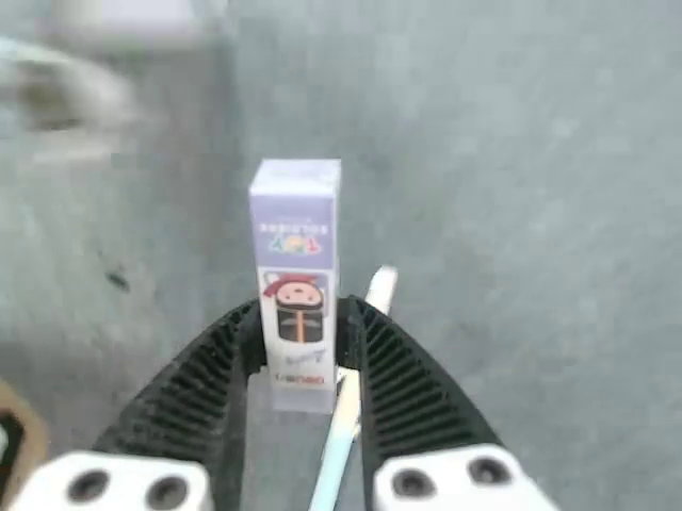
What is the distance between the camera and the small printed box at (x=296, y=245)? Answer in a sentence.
I'd estimate 0.113 m.
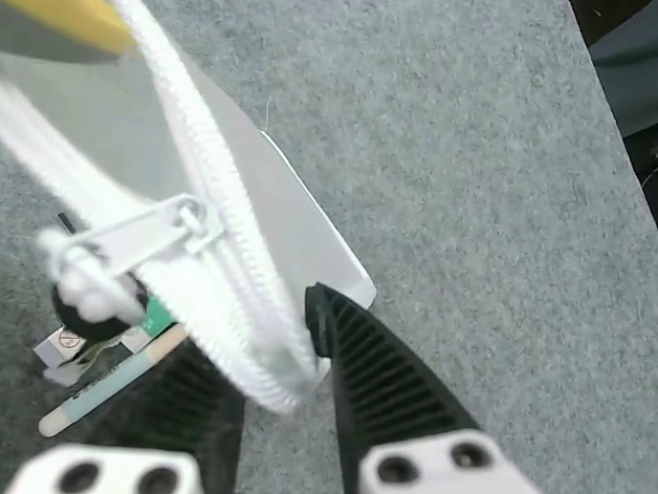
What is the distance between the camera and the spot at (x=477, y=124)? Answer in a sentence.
I'd estimate 0.362 m.
